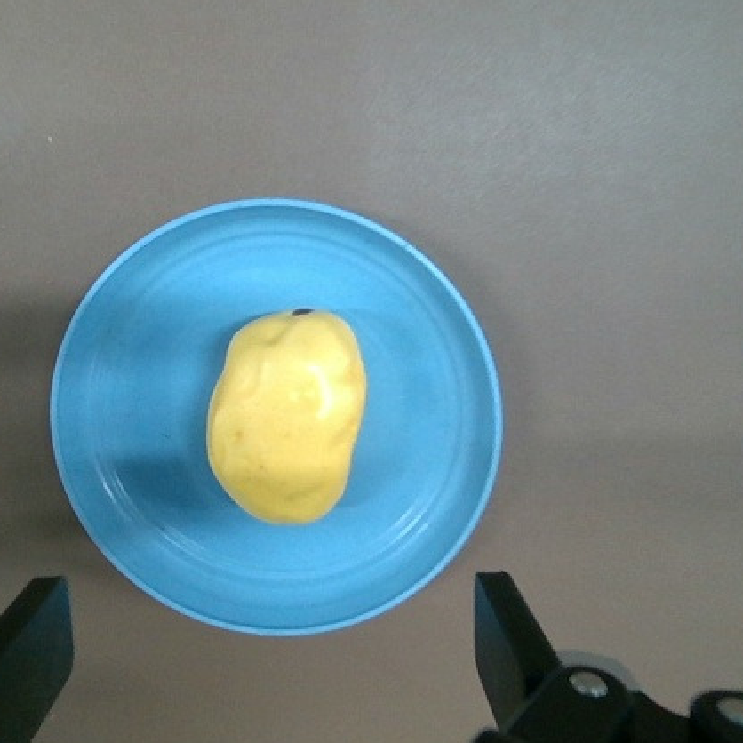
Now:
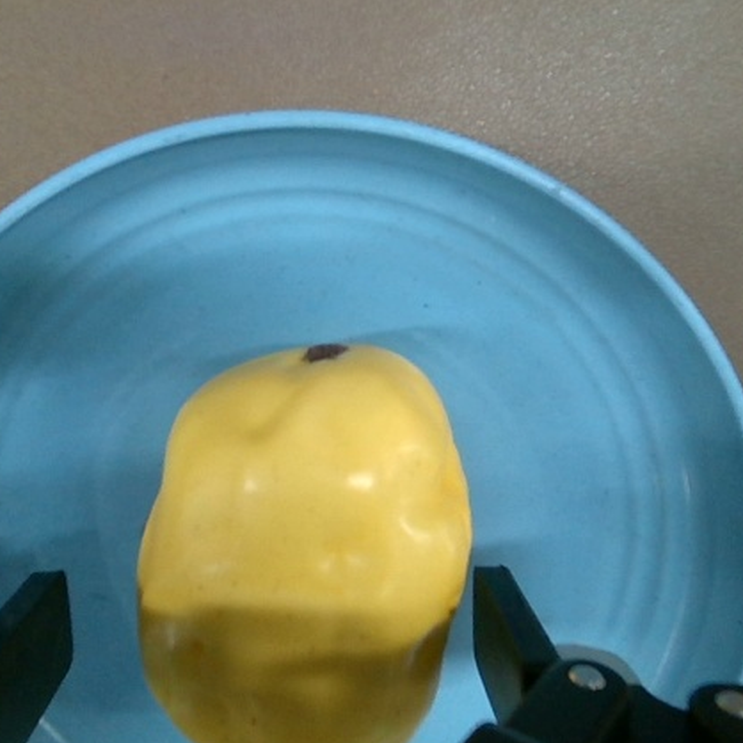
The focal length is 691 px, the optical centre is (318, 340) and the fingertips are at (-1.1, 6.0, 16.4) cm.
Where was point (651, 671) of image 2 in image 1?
[446, 486]
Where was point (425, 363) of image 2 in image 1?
[352, 322]
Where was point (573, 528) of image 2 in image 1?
[418, 414]
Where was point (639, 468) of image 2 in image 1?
[450, 387]
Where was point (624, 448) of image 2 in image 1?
[444, 377]
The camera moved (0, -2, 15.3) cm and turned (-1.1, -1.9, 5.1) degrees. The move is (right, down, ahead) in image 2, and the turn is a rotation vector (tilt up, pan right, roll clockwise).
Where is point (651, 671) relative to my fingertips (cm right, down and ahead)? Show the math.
In image 1: (446, 486)
Lens distortion: small
Without the rotation = (446, 486) rotated by (1.1, 1.9, -5.1) degrees = (481, 460)
Parallax in y = 460 - 671 = -211 px
Pixels from centre = 460 - 340 = 120 px
Depth = (focal length × move down - pixels from centre × move ahead) / parallax = (691 × (-2) - 120 × 15.3) / (-211) = (-1382 - 1836) / (-211) = -3218 / (-211) = 15.3 cm
Right of the camera = (x - centre x) × depth / focal length = (651 - 318) × 15.3 / 691 = 7.4 cm
Down from the camera = (y - centre y) × depth / focal length = (671 - 340) × 15.3 / 691 = 7.3 cm
Offset = (right, down, depth) - fingertips = (7.4, 7.3, 15.3) - (-1.1, 6.0, 16.4) = (8.5, 1.3, -1.1) cm
Between the fingers? no
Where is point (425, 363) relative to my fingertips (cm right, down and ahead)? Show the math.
In image 1: (352, 322)
Lens distortion: small
Without the rotation = (352, 322) rotated by (1.1, 1.9, -5.1) degrees = (373, 305)
Parallax in y = 305 - 363 = -58 px
Pixels from centre = 305 - 340 = -35 px
Depth = (focal length × move down - pixels from centre × move ahead) / parallax = (691 × (-2) - (-35) × 15.3) / (-58) = (-1382 - (-535.5)) / (-58) = -846.5 / (-58) = 14.6 cm
Right of the camera = (x - centre x) × depth / focal length = (425 - 318) × 14.6 / 691 = 2.3 cm
Down from the camera = (y - centre y) × depth / focal length = (363 - 340) × 14.6 / 691 = 0.5 cm
Offset = (right, down, depth) - fingertips = (2.3, 0.5, 14.6) - (-1.1, 6.0, 16.4) = (3.4, -5.5, -1.8) cm
Between the fingers? no
